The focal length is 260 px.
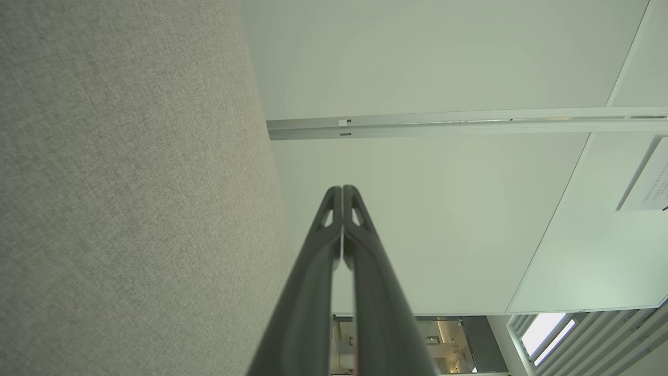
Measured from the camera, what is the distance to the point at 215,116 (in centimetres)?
25.6

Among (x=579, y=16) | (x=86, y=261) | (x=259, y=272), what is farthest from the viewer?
(x=579, y=16)

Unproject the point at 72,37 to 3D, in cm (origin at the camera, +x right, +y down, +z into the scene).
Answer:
(-13.9, -7.5, 12.5)

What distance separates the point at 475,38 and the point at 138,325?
76.3cm

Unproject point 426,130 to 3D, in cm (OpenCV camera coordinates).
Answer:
(25.9, -13.5, 71.2)

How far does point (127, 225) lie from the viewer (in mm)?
158

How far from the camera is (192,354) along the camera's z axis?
21.6cm

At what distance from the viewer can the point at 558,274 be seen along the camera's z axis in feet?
3.107

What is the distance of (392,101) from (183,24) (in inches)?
22.36

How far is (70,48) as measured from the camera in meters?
0.124

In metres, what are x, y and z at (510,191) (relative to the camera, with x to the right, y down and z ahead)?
(0.549, 0.041, 0.779)

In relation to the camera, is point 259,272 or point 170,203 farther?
point 259,272

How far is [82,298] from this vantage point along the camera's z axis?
13.1 cm

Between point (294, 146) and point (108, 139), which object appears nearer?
point (108, 139)

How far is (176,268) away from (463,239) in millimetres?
929

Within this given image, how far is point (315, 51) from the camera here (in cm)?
65.0

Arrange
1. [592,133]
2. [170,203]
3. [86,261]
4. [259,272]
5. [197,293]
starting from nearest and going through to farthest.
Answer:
1. [86,261]
2. [170,203]
3. [197,293]
4. [259,272]
5. [592,133]

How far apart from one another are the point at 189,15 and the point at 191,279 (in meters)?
0.233

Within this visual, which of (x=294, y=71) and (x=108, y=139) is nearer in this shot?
(x=108, y=139)

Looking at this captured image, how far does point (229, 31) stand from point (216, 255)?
253 mm

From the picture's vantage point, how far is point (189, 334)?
8.34 inches

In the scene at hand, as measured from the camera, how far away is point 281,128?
2.523 feet

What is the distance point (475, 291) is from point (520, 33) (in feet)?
3.091
